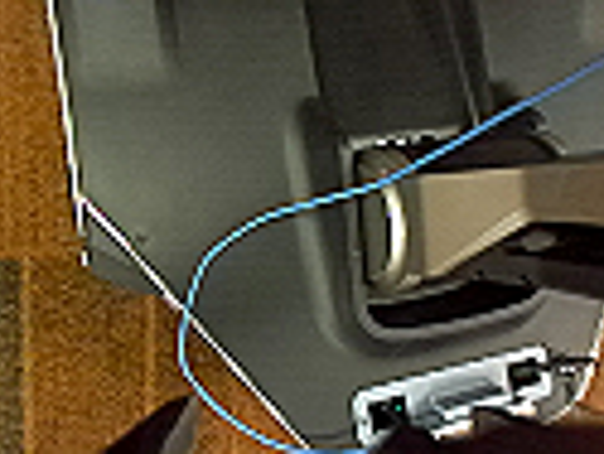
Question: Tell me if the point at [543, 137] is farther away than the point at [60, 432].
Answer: No

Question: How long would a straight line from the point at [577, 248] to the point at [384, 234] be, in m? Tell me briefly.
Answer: Just about 0.123 meters.

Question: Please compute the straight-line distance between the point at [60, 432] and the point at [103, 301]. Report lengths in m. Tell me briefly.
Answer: Looks like 0.211 meters.

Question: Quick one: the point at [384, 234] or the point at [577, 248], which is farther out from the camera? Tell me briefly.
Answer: The point at [384, 234], I'd say.

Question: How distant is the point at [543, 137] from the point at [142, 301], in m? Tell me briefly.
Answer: It's about 0.553 meters.

